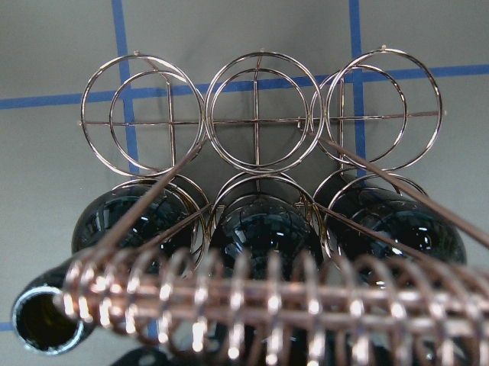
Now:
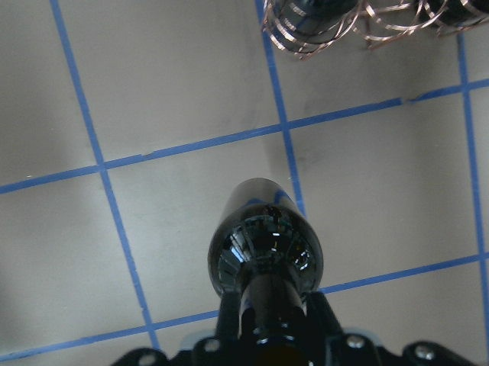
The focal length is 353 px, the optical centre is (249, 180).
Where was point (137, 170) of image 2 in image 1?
out of view
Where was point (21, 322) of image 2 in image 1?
out of view
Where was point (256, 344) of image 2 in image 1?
moved
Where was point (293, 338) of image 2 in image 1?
moved
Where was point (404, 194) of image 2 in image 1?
out of view
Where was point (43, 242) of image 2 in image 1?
out of view
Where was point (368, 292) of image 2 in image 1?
out of view
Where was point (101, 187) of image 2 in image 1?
out of view
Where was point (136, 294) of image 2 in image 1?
out of view
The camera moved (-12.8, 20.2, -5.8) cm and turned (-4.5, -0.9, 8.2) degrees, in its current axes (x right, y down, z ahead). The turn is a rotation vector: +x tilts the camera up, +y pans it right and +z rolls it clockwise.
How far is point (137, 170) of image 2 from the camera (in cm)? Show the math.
Same point in image 1: out of view, so can't triangulate
Depth by eye ≈ 46.4 cm
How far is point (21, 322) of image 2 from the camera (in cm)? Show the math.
Same point in image 1: out of view, so can't triangulate
Depth by eye ≈ 50.0 cm
